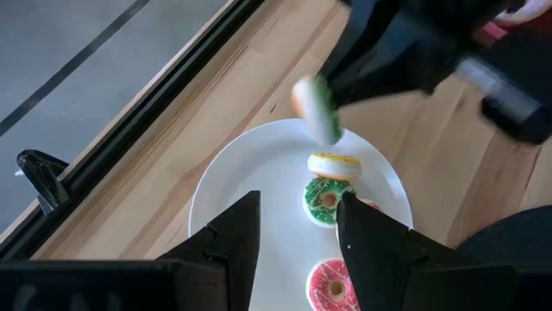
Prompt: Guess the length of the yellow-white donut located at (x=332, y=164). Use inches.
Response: 2.0

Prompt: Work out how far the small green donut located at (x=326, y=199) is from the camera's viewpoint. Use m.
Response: 0.268

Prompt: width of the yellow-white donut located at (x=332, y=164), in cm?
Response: 2.2

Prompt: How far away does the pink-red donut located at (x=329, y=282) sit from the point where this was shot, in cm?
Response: 23.7

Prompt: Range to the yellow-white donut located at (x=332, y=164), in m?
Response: 0.260

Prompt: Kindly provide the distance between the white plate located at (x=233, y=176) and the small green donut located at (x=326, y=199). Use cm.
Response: 9.7

